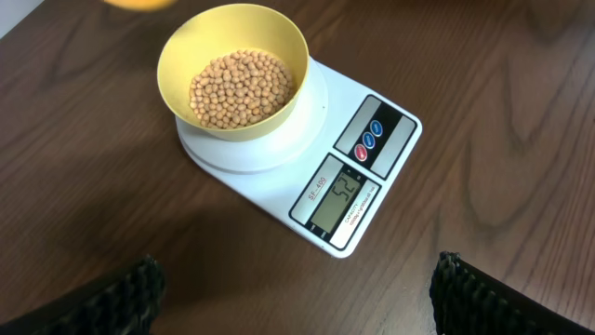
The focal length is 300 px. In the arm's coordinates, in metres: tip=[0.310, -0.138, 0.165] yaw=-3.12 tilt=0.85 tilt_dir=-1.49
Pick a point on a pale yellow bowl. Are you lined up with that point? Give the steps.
Pale yellow bowl: at (240, 26)
Going straight down, the gripper lands at: (310, 284)
Offset right in the picture ~ -0.059 m
Offset up in the picture ~ 0.210 m
Picture right, in the arm's axes = (cos(yaw), sin(yaw)) = (cos(-3.12), sin(-3.12)) = (-1.000, -0.022)
Picture up, in the arm's axes = (-sin(yaw), cos(yaw)) = (0.022, -1.000)
Move = offset right * picture right + offset up * picture up = -0.059 * (-1.000, -0.022) + 0.210 * (0.022, -1.000) = (0.064, -0.209) m
Target = tip + move = (0.310, -0.138) + (0.064, -0.209) = (0.374, -0.347) m
Distance to move = sqrt(0.064**2 + (-0.209)**2) = 0.219 m
Lined up (within 0.02 m)? 0.219 >= 0.02, so no
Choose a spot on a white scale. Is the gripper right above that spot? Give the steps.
White scale: at (314, 171)
Going straight down, the gripper lands at: (310, 284)
Offset right in the picture ~ 0.004 m
Offset up in the picture ~ 0.092 m
Picture right, in the arm's axes = (cos(yaw), sin(yaw)) = (cos(-3.12), sin(-3.12)) = (-1.000, -0.022)
Picture up, in the arm's axes = (-sin(yaw), cos(yaw)) = (0.022, -1.000)
Move = offset right * picture right + offset up * picture up = 0.004 * (-1.000, -0.022) + 0.092 * (0.022, -1.000) = (-0.002, -0.092) m
Target = tip + move = (0.310, -0.138) + (-0.002, -0.092) = (0.308, -0.230) m
Distance to move = sqrt((-0.002)**2 + (-0.092)**2) = 0.092 m
Lined up (within 0.02 m)? 0.092 >= 0.02, so no
